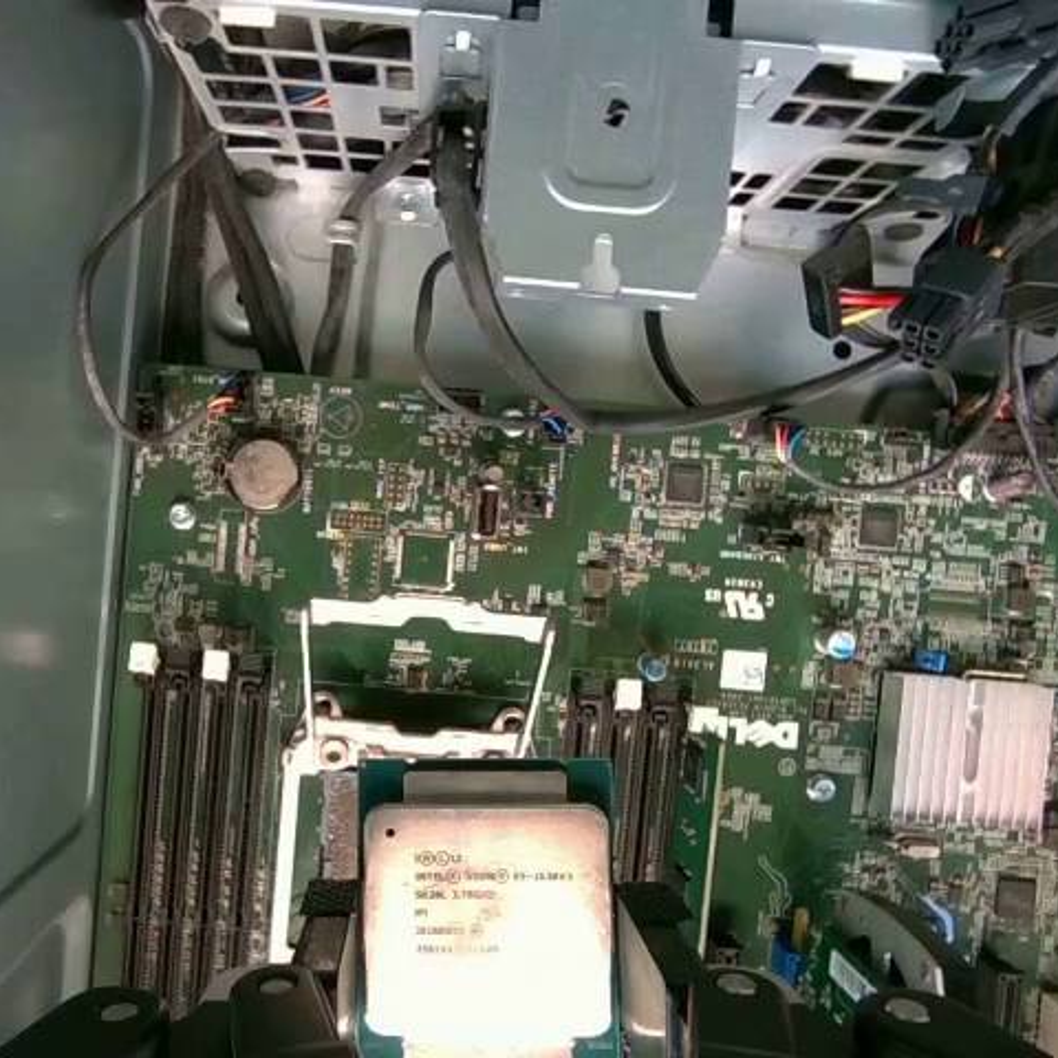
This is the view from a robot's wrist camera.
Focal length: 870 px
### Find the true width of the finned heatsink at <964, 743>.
Just about 4.6 centimetres.

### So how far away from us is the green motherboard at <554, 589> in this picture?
The camera is 25.6 centimetres from the green motherboard at <554, 589>.

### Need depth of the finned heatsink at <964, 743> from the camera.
Estimated at 24.5 centimetres.

